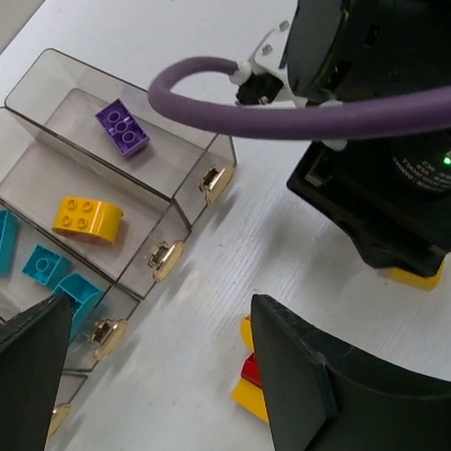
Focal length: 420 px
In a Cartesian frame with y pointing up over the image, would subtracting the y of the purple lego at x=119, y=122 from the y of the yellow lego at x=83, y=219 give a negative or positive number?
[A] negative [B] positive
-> A
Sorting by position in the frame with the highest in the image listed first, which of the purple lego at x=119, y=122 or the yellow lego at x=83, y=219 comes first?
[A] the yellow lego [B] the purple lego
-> B
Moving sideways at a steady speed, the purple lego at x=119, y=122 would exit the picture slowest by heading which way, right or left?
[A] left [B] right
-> B
